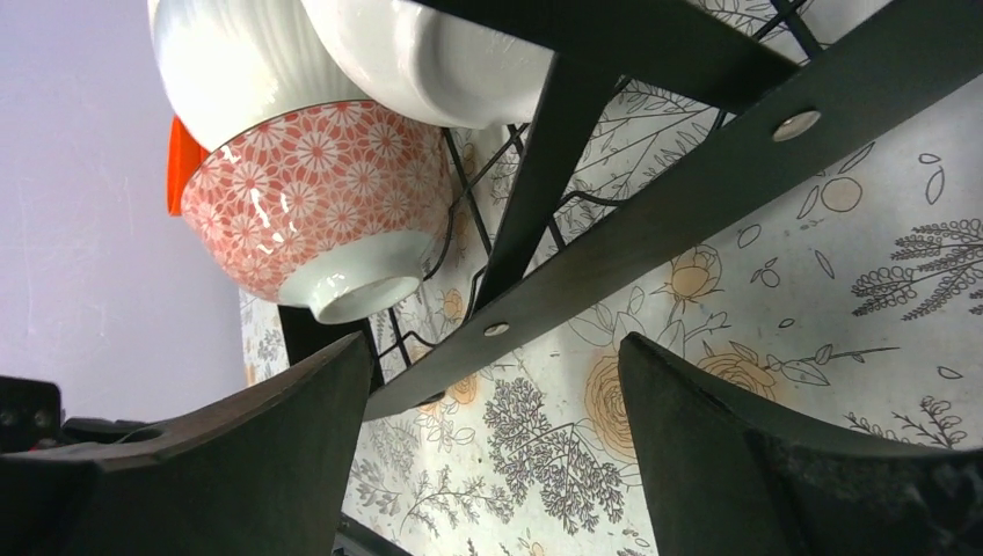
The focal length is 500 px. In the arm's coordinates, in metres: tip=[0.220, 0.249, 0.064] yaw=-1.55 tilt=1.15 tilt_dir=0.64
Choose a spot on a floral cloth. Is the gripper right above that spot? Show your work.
Floral cloth: pixel (817, 306)
Spot straight below the gripper: (621, 328)
Offset right in the image: about 0.065 m
Offset up in the image: about 0.012 m
Image right, in the arm's axes = (cos(yaw), sin(yaw)) = (cos(-1.55), sin(-1.55)) = (0.021, -1.000)
Image up, in the arm's axes = (-sin(yaw), cos(yaw)) = (1.000, 0.021)
Move = offset right * image right + offset up * image up = 0.065 * (0.021, -1.000) + 0.012 * (1.000, 0.021) = (0.013, -0.065) m
New position = tip + move = (0.220, 0.249) + (0.013, -0.065) = (0.233, 0.184) m
Length of the move = sqrt(0.013^2 + (-0.065)^2) = 0.066 m
Lined up (within 0.02 m)? 0.066 >= 0.02, so no
